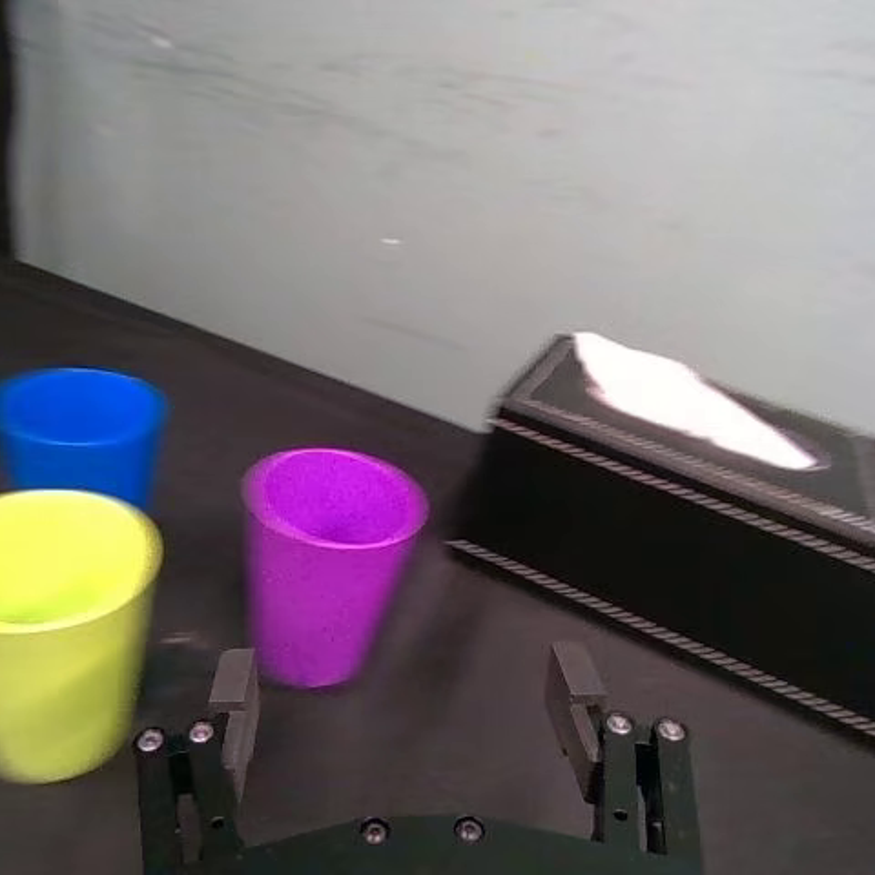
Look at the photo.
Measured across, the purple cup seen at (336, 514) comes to 0.061m.
